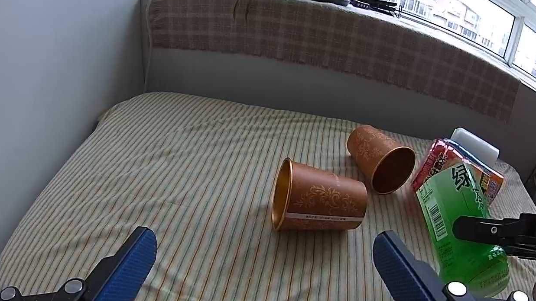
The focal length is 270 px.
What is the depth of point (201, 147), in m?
0.37
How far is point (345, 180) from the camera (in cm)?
25.6
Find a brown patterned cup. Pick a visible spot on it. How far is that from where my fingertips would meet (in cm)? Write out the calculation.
Where the fingertips would meet: pixel (261, 226), depth: about 13.1 cm
Brown patterned cup: pixel (310, 197), depth: about 23.5 cm
Ahead = object depth - fingertip depth = 23.5 - 13.1 = 10.4 cm
Right of the fingertips: about 4.3 cm
Down from the fingertips: about 0.2 cm
Total distance = sqrt(ahead^2 + right^2 + down^2) = sqrt(10.4^2 + 4.3^2 + 0.2^2) = 11.3 cm
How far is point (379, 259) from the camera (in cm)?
10.1
